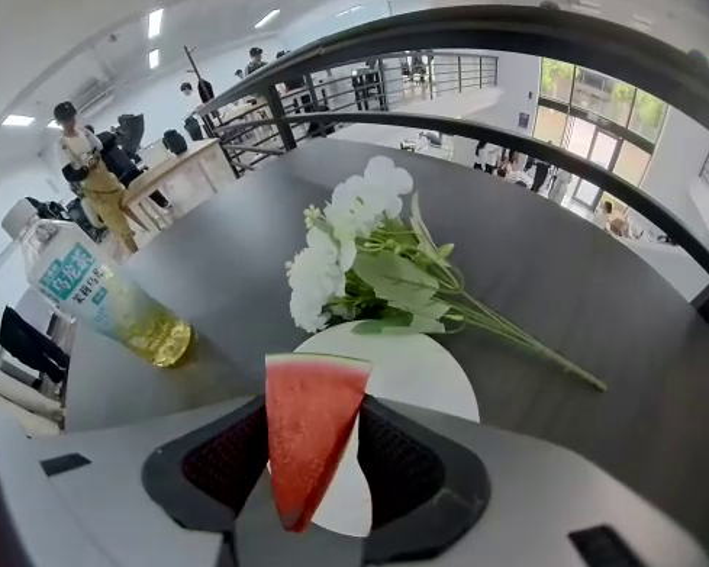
(1) Note to self: check how much farther the surface at (181, 144) is from the camera than the surface at (119, 300).
Solution: approximately 1.283 meters
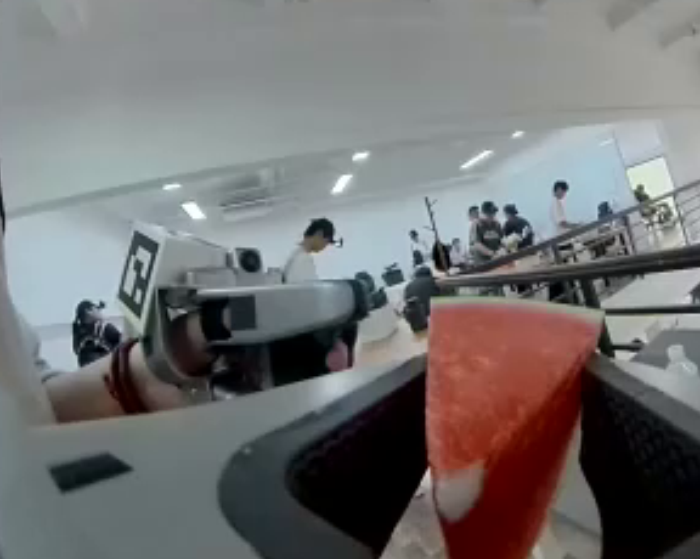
(2) Note to self: check how much farther the surface at (450, 353) is from the camera than the surface at (307, 460).
Solution: approximately 0.026 meters
